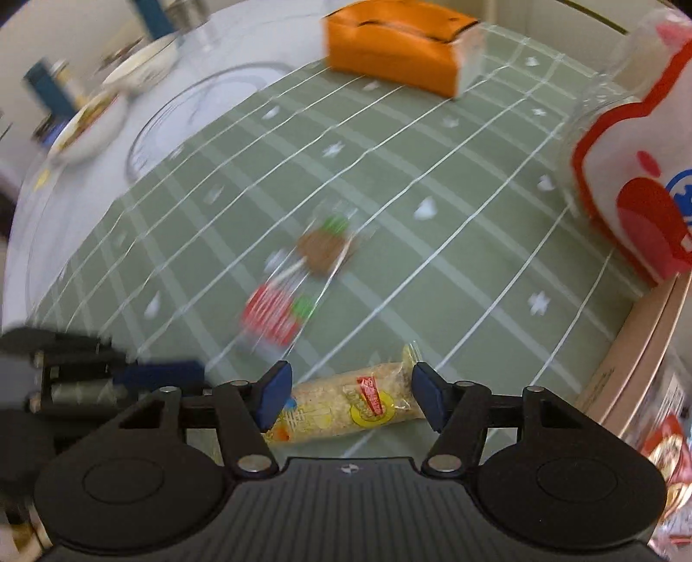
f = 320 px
> The spot at pixel (497, 181) is how far from the camera? Use a full sentence.
The spot at pixel (497, 181) lies at roughly 21.8 cm from the camera.
> Find the distance between the spot at pixel (286, 249) and the camera. Use a full sentence.
From where the picture was taken, the spot at pixel (286, 249) is about 22.0 cm away.
> How much farther than the spot at pixel (507, 349) is the spot at pixel (222, 106) from the camera? Use a full sentence.
In this image, the spot at pixel (222, 106) is behind the spot at pixel (507, 349) by roughly 14.8 cm.
> Is the camera closer to the spot at pixel (521, 130) than to the spot at pixel (559, 213)? Reply YES or NO.
NO
> How far away from the viewer does the spot at pixel (461, 170) sit? Use a full sentence.
Measured from the camera, the spot at pixel (461, 170) is 22.6 cm away.
> Checking: how far is the spot at pixel (222, 106) from the spot at pixel (461, 170)? Use a full sentence.
From the spot at pixel (222, 106) to the spot at pixel (461, 170) it is 28.9 cm.
